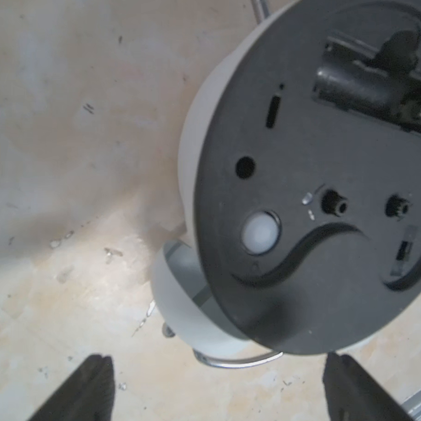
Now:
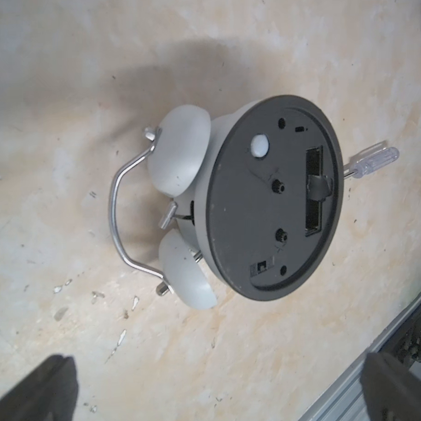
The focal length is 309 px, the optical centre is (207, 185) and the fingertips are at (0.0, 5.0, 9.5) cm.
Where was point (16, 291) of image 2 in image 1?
out of view
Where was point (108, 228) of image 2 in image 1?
[118, 160]
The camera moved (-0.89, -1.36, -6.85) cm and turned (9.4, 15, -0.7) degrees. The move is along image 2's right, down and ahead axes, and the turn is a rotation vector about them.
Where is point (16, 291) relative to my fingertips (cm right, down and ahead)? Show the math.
Same point in image 1: out of view, so can't triangulate
Estimated depth ≈ 15.5 cm
Right of the camera ≈ -9.6 cm
Down from the camera ≈ 5.0 cm
Offset = (right, down, depth) − fingertips = (-9.6, 5.0, 15.5) − (0.0, 5.0, 9.5) = (-9.6, 0.0, 6.0) cm
Is that point where the fingertips would close? no
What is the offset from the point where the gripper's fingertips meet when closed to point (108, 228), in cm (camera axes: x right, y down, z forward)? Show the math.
Same point in image 1: (118, 160)
Lens distortion: small
With the camera's turn undone = (118, 160) rotated by (-9.4, -15, 0.7) degrees = (21, 209)
Parallax in x = 21 − 108 = -87 px
Pixels from centre = 21 − 207 = -186 px
Depth = (focal length × move right − pixels from centre × move ahead) / parallax = (309 × (-0.89) − (-186) × (-6.85)) / (-87) = (-275.01 − 1274.1) / (-87) = -1549.11 / (-87) = 17.8 cm
Right of the camera ≈ -5.7 cm
Down from the camera ≈ 2.3 cm
Offset = (right, down, depth) − fingertips = (-5.7, 2.3, 17.8) − (0.0, 5.0, 9.5) = (-5.7, -2.7, 8.3) cm
Is that point where the fingertips would close? no
